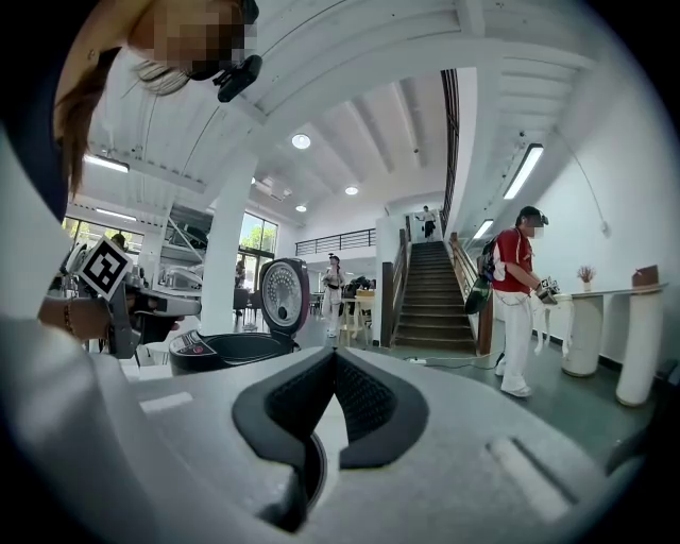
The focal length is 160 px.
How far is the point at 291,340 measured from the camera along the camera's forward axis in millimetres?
502

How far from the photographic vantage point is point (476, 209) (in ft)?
8.109

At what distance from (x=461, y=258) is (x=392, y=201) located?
410.9 cm

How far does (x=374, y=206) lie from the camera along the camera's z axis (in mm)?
6495

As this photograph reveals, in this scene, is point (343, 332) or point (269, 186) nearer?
point (343, 332)

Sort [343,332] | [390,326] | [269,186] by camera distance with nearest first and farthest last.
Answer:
1. [390,326]
2. [343,332]
3. [269,186]

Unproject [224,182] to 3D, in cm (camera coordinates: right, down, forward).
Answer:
(-118.0, -89.2, 137.6)

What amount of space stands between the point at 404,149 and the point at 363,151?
1458 millimetres

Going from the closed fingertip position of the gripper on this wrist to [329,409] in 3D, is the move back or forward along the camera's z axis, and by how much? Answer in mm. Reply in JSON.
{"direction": "forward", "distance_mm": 273}

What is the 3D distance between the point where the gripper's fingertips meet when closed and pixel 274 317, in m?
0.536

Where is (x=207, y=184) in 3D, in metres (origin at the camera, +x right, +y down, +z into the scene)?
(-2.226, -1.423, 2.145)

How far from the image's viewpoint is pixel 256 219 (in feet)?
22.329

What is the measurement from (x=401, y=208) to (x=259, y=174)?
19.174 ft

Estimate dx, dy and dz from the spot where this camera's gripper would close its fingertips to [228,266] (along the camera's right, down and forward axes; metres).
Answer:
(-0.984, -0.054, 1.212)

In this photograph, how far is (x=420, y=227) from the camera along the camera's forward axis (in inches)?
228.42

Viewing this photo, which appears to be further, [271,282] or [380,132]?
[380,132]

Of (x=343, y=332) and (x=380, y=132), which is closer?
(x=343, y=332)

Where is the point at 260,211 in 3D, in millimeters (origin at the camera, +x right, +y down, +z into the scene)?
(-3509, -2538, 6850)

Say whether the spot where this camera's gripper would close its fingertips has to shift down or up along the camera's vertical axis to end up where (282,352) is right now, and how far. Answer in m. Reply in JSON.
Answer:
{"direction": "down", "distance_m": 0.215}

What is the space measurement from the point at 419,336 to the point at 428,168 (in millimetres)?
6264

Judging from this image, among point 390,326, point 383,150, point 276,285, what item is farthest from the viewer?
point 383,150

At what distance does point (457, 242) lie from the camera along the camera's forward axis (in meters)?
3.297

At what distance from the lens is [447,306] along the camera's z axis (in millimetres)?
2497

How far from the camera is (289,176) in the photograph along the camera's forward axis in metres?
5.741

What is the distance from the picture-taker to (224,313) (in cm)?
124.2

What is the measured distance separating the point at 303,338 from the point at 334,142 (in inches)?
228.40

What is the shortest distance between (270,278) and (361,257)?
611.7 cm
